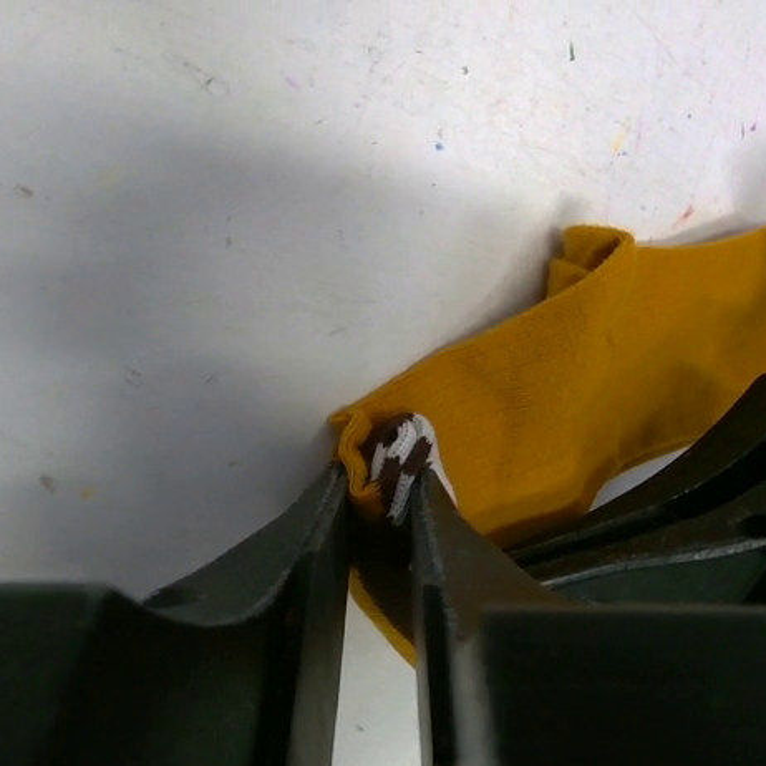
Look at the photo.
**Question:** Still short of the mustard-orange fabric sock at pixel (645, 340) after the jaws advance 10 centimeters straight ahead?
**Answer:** no

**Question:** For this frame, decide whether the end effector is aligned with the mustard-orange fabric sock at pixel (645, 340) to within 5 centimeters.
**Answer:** no

